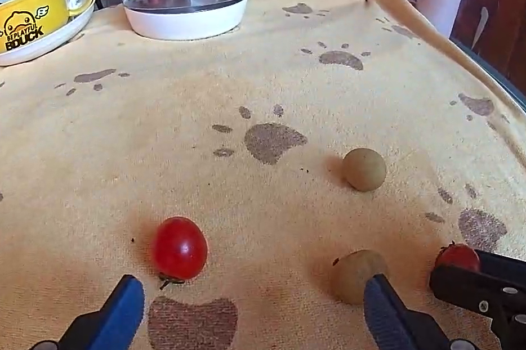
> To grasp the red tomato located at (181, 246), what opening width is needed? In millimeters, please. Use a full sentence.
Side to side, the width of the red tomato located at (181, 246) is about 26 mm.
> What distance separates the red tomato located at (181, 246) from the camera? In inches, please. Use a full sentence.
The distance from the camera to the red tomato located at (181, 246) is 6.0 in.
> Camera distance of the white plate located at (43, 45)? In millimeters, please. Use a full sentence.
The estimated depth of the white plate located at (43, 45) from the camera is 325 mm.
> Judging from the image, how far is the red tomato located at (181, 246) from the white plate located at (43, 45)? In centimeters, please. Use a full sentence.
The 3D distance between the red tomato located at (181, 246) and the white plate located at (43, 45) comes to 33.1 cm.
